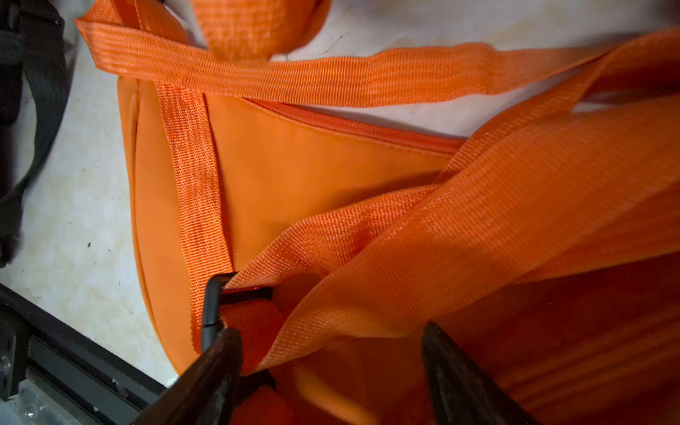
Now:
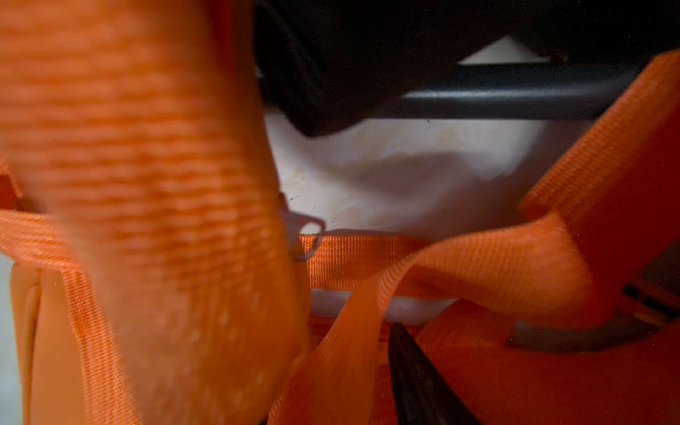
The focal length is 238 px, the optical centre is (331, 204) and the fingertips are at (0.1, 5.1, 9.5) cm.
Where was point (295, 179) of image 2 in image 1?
[345, 16]
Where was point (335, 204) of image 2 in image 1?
[384, 37]
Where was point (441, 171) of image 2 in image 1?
out of view
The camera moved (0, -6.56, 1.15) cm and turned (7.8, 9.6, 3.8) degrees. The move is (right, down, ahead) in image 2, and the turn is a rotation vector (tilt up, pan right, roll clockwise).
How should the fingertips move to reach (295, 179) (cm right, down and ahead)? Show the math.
In image 1: (345, 16)
Lens distortion: small, but non-square pixels can throw off triangulation
Depth ~ 13.2 cm
Right of the camera = (x - centre x) * depth / focal length = (295 - 331) * 13.2 / 238 = -2.0 cm
Down from the camera = (y - centre y) * depth / focal length = (179 - 204) * 13.2 / 238 = -1.4 cm
From the fingertips = (right, down, depth) - fingertips = (-2.0, -1.4, 13.2) - (0.1, 5.1, 9.5) = (-2.1, -6.5, 3.7) cm
Between the fingers? no
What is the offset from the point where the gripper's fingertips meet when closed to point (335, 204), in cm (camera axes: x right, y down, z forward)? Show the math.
In image 1: (384, 37)
Lens distortion: small, but non-square pixels can throw off triangulation
Depth ~ 12.6 cm
Right of the camera = (x - centre x) * depth / focal length = (335 - 331) * 12.6 / 238 = 0.2 cm
Down from the camera = (y - centre y) * depth / focal length = (204 - 204) * 12.6 / 238 = 0.0 cm
From the fingertips = (right, down, depth) - fingertips = (0.2, 0.0, 12.6) - (0.1, 5.1, 9.5) = (0.1, -5.1, 3.1) cm
Between the fingers? no
